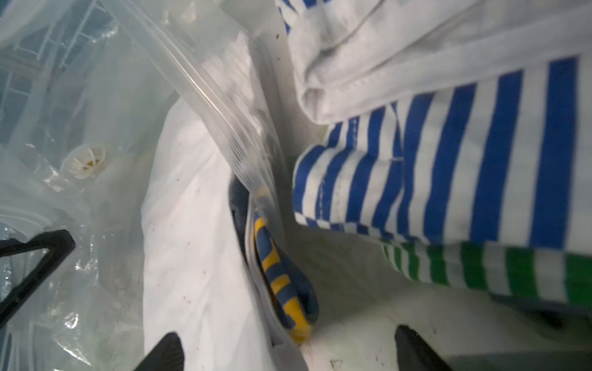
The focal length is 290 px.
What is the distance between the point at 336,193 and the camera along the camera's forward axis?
9.0 cm

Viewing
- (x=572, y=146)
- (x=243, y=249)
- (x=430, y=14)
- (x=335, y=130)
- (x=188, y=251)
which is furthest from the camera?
(x=188, y=251)

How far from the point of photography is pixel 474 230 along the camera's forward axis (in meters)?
0.065

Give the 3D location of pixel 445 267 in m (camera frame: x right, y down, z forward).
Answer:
(0.040, 0.020, 0.080)

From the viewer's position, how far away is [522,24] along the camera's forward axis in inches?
2.63

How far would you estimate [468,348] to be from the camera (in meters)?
0.118

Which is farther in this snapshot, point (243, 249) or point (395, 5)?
point (243, 249)

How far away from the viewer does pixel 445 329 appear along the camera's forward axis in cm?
12.4

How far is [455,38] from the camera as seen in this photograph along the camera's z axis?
7.6 cm

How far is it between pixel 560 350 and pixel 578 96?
8.5cm

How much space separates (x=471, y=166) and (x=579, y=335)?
0.258 ft

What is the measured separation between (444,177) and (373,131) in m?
0.027

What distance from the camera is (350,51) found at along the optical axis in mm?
94

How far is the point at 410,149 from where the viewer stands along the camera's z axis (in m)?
0.078

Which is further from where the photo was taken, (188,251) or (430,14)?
(188,251)

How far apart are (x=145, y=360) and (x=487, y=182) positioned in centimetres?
9.6

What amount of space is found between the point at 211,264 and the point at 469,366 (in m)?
0.130

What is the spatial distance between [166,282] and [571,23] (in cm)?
22.6

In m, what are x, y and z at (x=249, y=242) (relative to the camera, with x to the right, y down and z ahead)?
(-0.022, 0.025, 0.138)

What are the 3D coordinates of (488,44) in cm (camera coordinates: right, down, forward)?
(4.6, -3.2, 7.1)

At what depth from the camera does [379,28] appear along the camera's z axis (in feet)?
0.289

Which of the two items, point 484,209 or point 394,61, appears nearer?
point 484,209

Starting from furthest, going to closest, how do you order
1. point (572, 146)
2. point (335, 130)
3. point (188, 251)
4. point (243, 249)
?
point (188, 251), point (243, 249), point (335, 130), point (572, 146)
